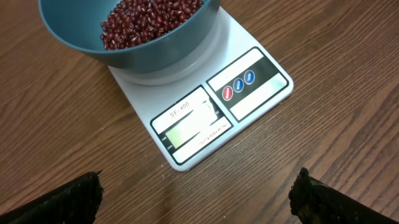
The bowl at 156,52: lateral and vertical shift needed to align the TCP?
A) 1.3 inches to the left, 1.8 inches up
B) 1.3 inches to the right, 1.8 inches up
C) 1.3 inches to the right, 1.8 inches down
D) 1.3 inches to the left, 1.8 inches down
A)
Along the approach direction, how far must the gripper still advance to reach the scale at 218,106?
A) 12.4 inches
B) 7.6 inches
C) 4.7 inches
C)
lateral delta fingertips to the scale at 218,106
0.7 inches to the right.
